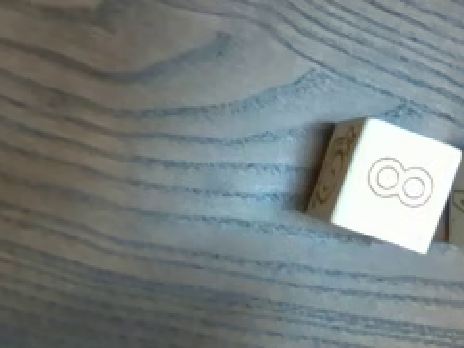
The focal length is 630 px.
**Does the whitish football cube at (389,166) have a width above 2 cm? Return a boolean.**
True

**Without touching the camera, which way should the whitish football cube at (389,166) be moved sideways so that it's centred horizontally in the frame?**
Left

